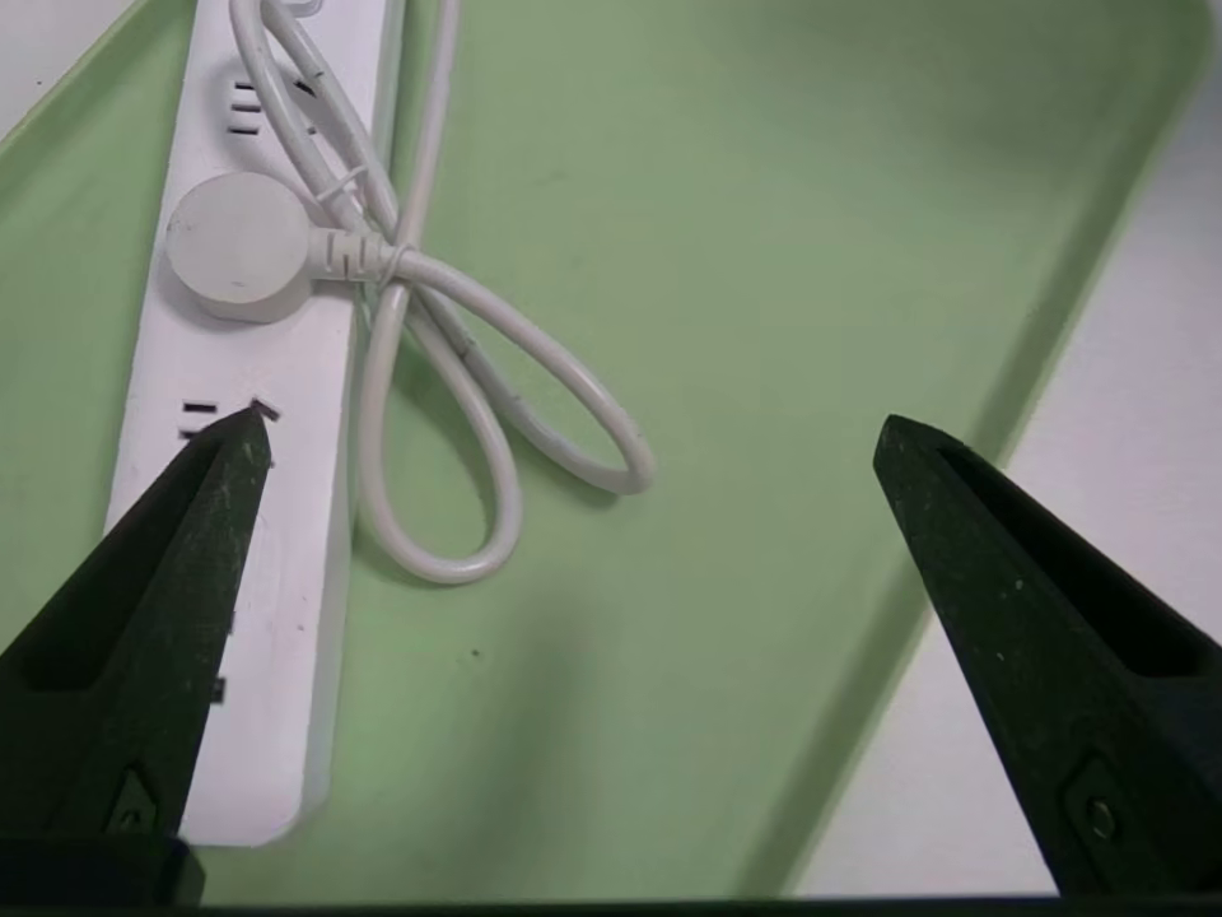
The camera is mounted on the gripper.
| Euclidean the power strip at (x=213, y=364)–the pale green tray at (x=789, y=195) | 16.5 cm |
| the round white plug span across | 3.0 cm |
